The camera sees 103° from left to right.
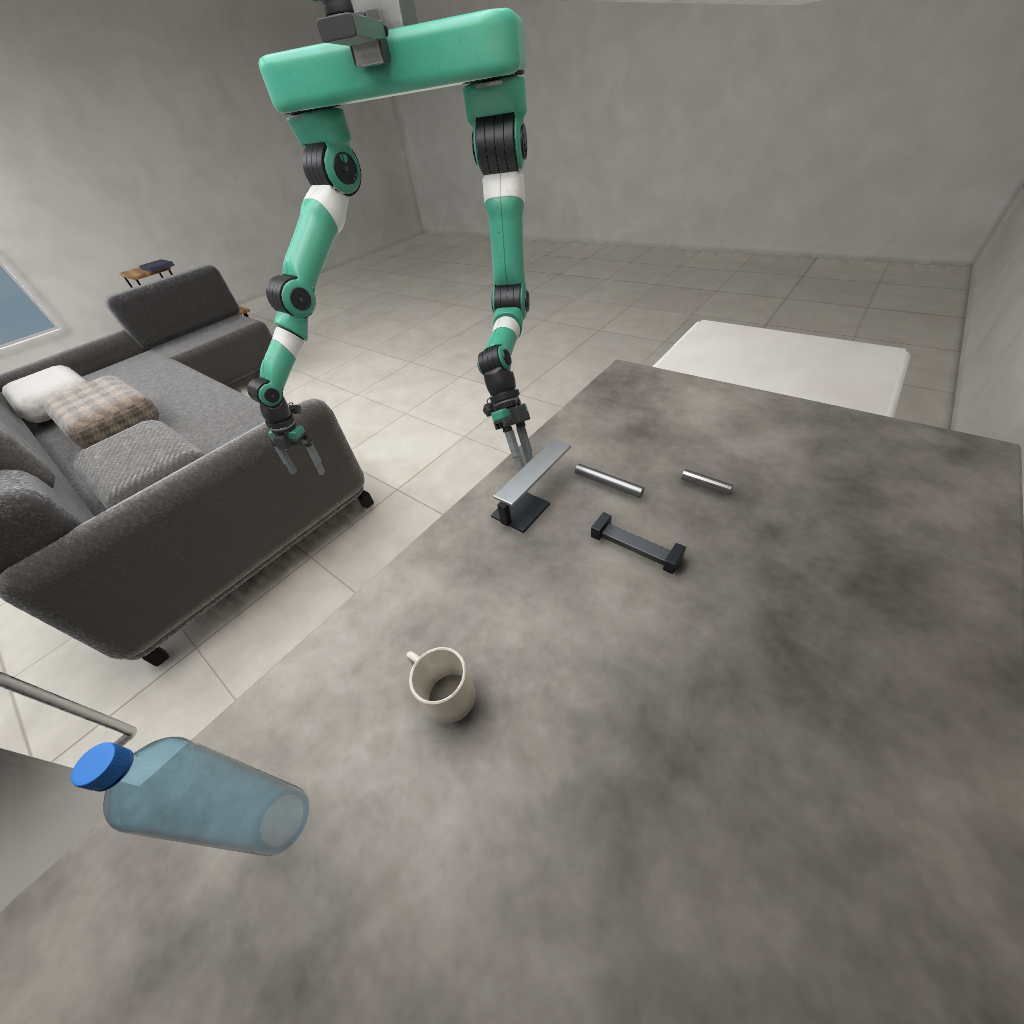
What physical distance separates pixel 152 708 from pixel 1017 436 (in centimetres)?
349.3

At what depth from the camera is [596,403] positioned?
115.8 centimetres

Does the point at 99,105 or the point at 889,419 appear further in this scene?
the point at 99,105

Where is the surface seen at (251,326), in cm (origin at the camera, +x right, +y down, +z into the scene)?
(-219.6, -156.4, 344.0)

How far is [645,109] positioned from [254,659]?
6.107 meters

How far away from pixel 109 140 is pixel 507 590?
6500mm

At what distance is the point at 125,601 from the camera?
1.471m

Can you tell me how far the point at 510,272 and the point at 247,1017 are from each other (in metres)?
1.270

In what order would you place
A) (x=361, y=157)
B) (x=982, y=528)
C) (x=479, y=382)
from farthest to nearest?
(x=361, y=157) > (x=479, y=382) > (x=982, y=528)

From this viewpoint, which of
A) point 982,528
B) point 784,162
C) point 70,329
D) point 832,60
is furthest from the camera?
point 70,329

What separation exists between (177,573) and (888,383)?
248.8cm

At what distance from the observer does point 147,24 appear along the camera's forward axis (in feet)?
13.141

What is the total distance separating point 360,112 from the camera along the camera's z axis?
571.7 cm

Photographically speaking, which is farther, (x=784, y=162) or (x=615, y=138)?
(x=615, y=138)

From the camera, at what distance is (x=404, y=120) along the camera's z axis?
6.094 meters

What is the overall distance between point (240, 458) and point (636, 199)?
17.981 ft

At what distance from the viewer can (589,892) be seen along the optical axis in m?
0.464

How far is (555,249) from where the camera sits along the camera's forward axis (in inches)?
218.62

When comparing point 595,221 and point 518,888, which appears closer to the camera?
point 518,888

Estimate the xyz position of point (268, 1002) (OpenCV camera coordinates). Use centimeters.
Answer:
(-25.9, 52.2, 43.4)

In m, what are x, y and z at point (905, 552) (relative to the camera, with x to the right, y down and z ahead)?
(0.693, 0.071, 0.718)

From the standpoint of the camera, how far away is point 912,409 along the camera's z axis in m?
2.394

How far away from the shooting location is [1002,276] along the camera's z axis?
8.620 feet
